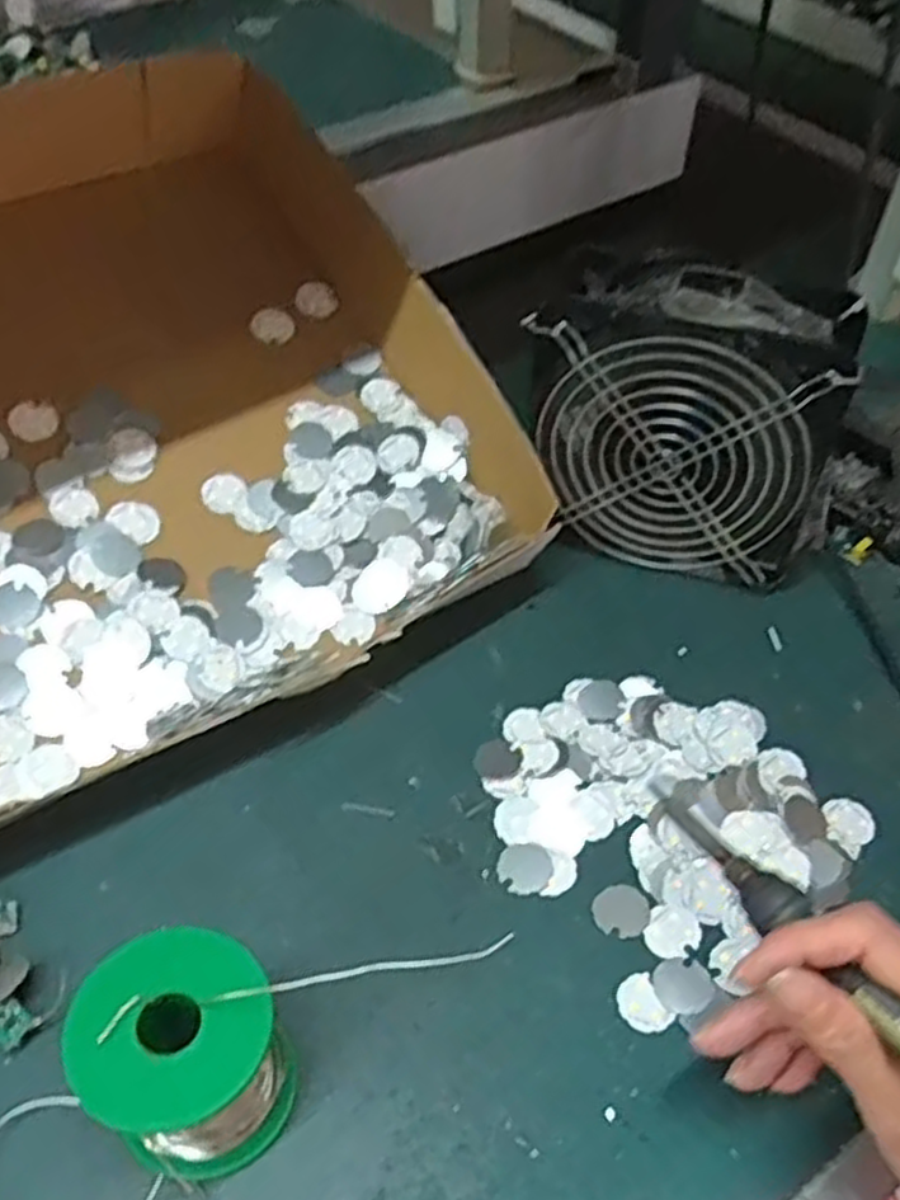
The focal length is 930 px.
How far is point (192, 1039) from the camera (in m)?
0.311
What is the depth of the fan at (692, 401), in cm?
49.3
